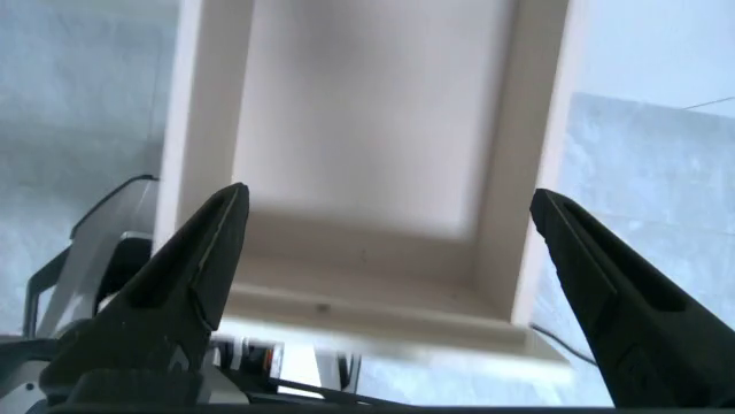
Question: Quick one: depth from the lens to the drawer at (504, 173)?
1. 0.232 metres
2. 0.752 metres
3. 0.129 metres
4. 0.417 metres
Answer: 4. 0.417 metres

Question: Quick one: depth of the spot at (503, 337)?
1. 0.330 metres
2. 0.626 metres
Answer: 1. 0.330 metres

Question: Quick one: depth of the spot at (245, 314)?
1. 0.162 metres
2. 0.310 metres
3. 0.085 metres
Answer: 2. 0.310 metres

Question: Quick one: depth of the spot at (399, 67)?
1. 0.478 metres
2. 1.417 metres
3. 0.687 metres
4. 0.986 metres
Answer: 1. 0.478 metres

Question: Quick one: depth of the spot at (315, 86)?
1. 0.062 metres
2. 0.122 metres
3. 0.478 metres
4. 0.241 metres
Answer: 3. 0.478 metres

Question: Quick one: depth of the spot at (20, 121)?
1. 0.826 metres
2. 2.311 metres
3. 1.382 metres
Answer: 1. 0.826 metres

